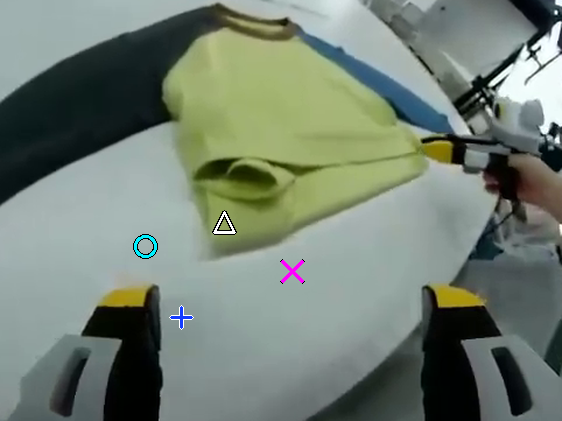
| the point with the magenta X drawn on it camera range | 0.172 m. |
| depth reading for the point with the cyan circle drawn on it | 0.135 m. |
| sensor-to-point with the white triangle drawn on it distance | 0.153 m. |
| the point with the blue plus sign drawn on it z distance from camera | 0.129 m. |
